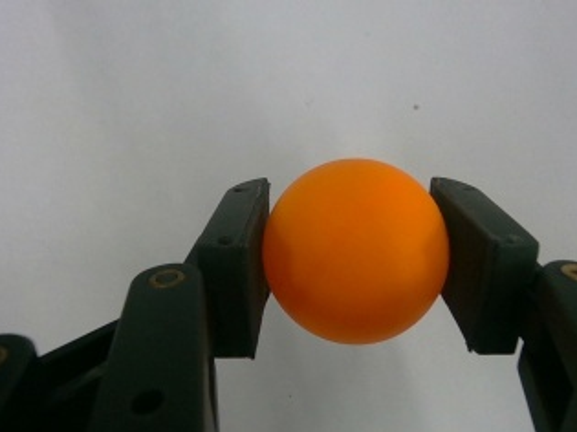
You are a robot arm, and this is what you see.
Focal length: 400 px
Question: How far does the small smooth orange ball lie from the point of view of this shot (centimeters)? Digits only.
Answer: 8

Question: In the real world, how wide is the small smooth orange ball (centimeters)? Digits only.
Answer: 4

